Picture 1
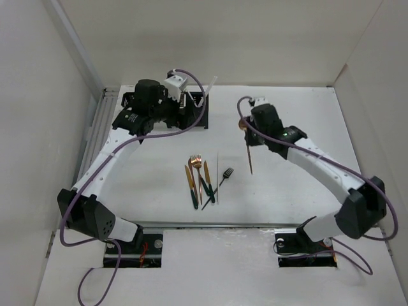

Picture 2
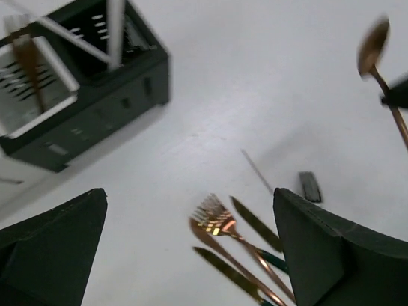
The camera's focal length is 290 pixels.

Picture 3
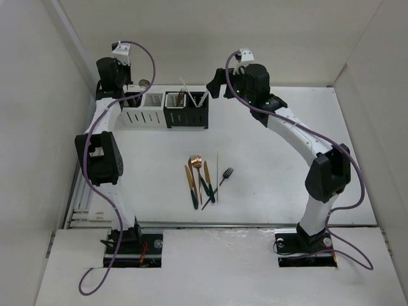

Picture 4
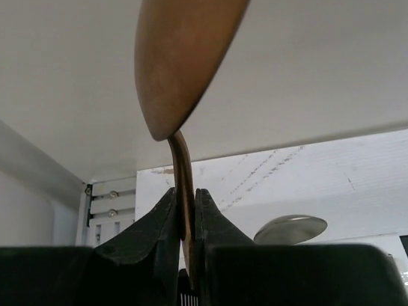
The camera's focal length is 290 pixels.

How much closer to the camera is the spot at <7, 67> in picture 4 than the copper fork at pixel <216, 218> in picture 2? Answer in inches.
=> 5.9 inches
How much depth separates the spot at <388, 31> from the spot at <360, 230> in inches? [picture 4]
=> 3.3 inches
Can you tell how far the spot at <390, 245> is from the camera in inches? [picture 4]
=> 8.6 inches
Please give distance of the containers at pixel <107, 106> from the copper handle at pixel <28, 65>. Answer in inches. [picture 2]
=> 3.4 inches
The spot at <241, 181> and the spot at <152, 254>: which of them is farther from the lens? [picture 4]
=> The spot at <241, 181>
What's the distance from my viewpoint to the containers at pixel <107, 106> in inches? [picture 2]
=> 12.3 inches
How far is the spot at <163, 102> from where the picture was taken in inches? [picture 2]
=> 16.4 inches
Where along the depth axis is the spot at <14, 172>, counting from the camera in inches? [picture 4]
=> 16.9 inches
